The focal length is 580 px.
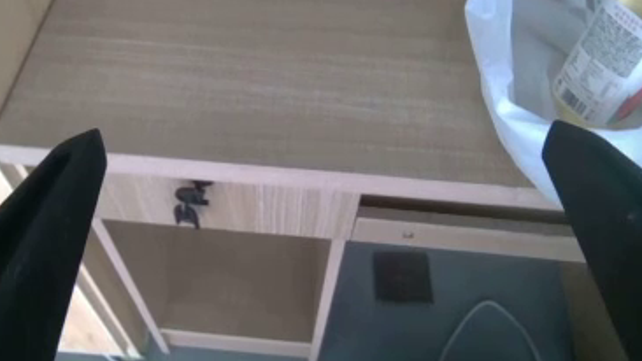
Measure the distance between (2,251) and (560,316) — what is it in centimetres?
120.9

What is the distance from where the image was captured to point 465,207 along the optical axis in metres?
0.562

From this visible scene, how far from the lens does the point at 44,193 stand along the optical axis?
10.2cm

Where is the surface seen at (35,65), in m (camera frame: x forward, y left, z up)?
(0.497, 0.254, 0.103)

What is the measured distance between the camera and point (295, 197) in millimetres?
522

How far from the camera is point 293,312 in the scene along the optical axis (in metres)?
1.004

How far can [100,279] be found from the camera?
0.755 meters

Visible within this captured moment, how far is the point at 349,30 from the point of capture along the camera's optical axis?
21.84 inches

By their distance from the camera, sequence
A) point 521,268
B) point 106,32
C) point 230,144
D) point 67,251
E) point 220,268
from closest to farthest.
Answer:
1. point 67,251
2. point 230,144
3. point 106,32
4. point 220,268
5. point 521,268

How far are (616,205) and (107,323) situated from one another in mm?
855

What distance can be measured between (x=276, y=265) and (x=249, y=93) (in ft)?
1.931

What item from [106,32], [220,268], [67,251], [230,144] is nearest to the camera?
[67,251]

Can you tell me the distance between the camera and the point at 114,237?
0.676 metres

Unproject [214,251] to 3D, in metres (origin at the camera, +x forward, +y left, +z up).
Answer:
(1.041, 0.191, -0.129)

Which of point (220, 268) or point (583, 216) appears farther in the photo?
point (220, 268)

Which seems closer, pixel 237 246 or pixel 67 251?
pixel 67 251

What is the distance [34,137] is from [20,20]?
0.378 feet

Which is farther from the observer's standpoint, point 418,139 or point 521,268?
point 521,268

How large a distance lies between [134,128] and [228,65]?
10.5 centimetres

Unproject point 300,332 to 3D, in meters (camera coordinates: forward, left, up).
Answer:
(0.990, 0.034, -0.258)

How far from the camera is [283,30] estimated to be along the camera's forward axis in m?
0.547

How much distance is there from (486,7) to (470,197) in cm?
15.1

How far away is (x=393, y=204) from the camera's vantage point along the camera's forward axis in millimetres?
568
